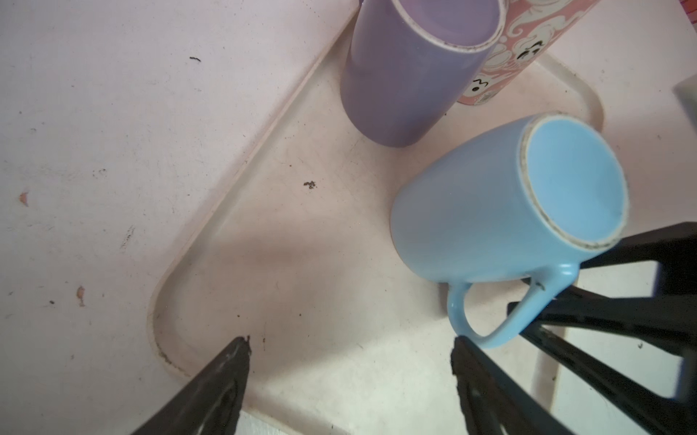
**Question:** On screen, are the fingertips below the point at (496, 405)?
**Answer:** no

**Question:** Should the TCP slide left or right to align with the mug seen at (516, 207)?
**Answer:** right

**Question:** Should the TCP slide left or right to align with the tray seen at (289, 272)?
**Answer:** left

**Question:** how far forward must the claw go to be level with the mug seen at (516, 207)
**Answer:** 2.6 centimeters

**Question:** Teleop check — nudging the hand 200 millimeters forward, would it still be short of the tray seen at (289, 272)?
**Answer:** no

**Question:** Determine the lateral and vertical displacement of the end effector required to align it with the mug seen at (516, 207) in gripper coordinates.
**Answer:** right: 6.8 centimeters / up: 4.6 centimeters

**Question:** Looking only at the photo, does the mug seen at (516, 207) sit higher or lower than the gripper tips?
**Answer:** higher

